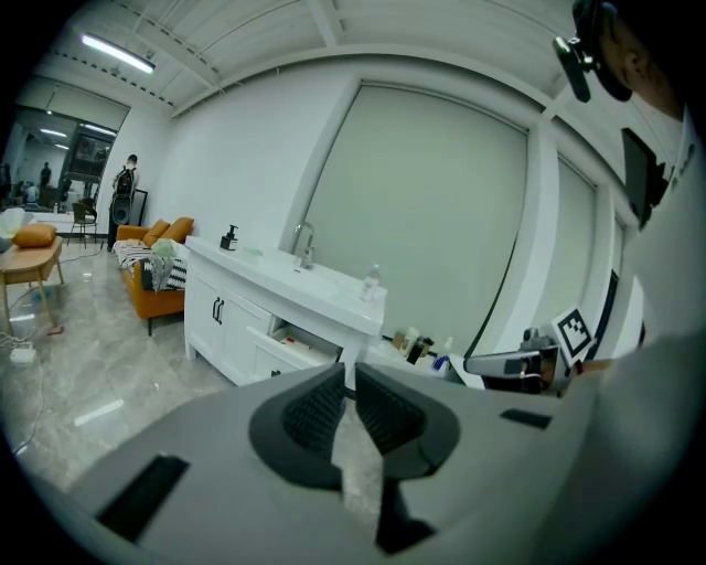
How much larger is the depth of pixel <280, 330> than that of pixel <330, 318>? (in inches) Digits only. -> 3.7
What's the depth of pixel <244, 161> in this frame? (in inches) Digits only. -> 43.7
I'd like the distance from the camera to pixel <395, 333>. (in inches) Digits only. -> 45.9
Range to pixel <482, 280>? (in inches) Digits only. -> 39.6
how far pixel <397, 193> from pixel <330, 318>
(in inches) Digits only. -> 39.0
How much distance separates the camera from pixel <397, 193>? (in inches) Digits only. -> 42.0
How far is pixel <472, 235> from where the picture was taken? (in inches) Digits only. -> 39.0
